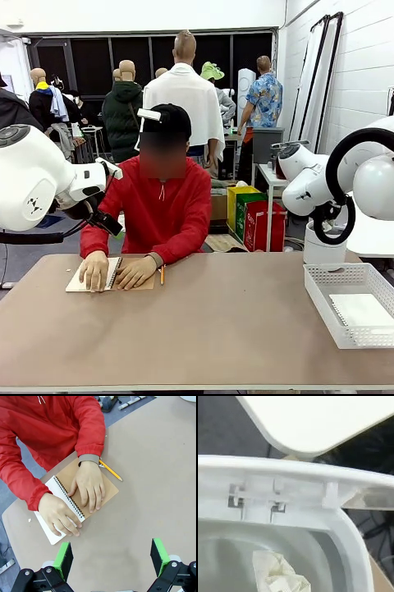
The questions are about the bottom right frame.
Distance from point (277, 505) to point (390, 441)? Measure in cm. 130.7 centimetres
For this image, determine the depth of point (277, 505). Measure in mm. 182 millimetres
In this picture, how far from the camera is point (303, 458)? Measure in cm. 37.1 centimetres
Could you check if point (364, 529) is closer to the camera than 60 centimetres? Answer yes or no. no
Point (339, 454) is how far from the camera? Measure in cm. 134.5 centimetres
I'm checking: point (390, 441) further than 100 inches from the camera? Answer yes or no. no
